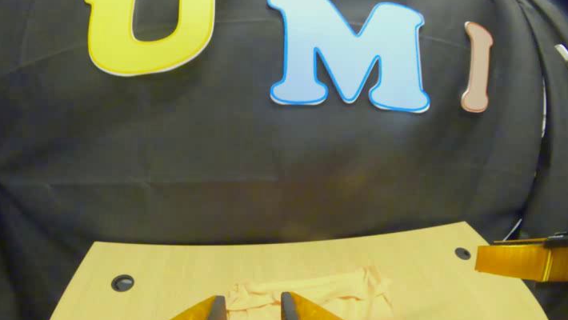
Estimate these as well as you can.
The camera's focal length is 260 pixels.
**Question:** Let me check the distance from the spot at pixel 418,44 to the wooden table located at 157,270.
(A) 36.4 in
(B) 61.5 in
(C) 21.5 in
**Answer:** A

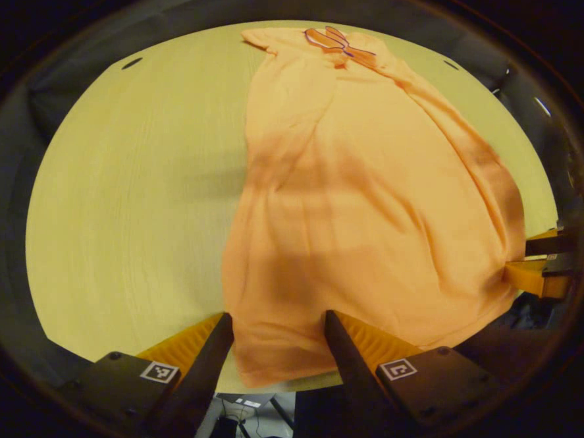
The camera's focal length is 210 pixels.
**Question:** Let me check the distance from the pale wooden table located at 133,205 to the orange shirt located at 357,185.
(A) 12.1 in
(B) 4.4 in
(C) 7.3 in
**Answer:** C

